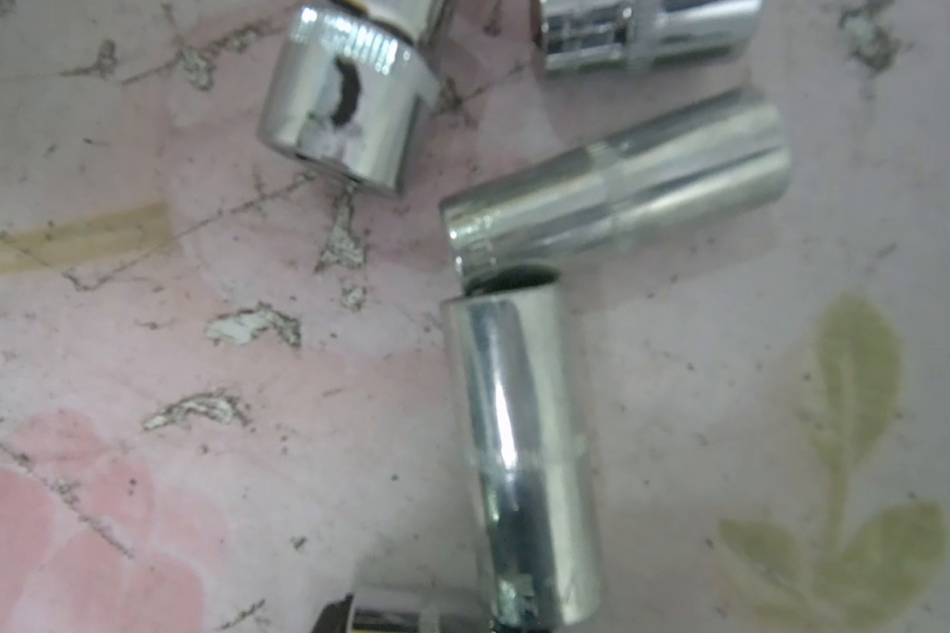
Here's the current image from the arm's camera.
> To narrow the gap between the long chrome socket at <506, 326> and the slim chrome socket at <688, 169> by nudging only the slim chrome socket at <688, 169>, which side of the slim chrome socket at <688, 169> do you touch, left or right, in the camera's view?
right
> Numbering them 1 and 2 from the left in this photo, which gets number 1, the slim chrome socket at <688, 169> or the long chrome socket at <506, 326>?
the long chrome socket
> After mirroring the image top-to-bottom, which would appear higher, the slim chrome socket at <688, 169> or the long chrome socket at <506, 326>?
the long chrome socket
